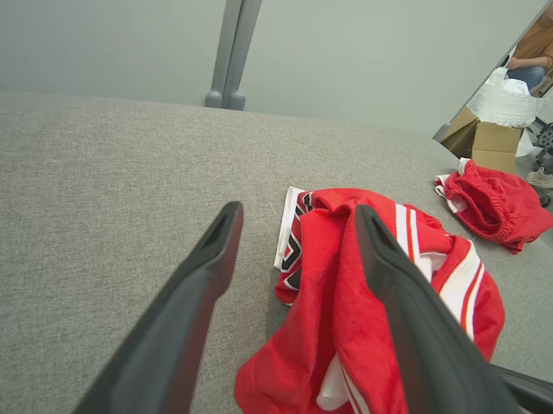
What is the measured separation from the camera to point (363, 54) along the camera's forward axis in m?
0.609

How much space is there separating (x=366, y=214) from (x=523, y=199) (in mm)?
392

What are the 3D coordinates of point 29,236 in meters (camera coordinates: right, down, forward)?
(-0.155, 0.018, 0.178)

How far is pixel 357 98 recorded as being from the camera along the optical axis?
704 millimetres

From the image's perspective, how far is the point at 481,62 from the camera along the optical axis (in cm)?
70.5

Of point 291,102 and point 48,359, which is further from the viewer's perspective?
point 291,102

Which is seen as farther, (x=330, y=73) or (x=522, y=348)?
(x=330, y=73)

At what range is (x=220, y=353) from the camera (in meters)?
0.172

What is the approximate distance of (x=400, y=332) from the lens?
0.070 meters

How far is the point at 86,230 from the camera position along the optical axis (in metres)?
0.196

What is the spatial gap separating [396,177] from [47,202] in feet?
1.217

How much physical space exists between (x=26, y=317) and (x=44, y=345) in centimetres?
1.8

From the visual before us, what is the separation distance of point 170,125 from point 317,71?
437 mm

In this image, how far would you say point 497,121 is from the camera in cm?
100.7

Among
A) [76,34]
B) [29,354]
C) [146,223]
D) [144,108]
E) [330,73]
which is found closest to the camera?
[29,354]

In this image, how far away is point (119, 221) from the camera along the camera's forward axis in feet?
0.682

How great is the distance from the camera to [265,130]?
350 millimetres

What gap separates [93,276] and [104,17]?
1.571 feet

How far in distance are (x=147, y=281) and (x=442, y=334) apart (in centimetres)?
17.4

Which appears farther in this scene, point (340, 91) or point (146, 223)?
point (340, 91)

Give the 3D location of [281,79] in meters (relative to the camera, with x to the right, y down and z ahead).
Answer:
(0.013, -0.286, 0.614)

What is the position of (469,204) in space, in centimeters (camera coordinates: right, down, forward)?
(25.5, -0.3, 35.6)

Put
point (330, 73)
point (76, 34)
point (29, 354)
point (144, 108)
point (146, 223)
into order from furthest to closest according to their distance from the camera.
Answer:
point (330, 73), point (76, 34), point (144, 108), point (146, 223), point (29, 354)
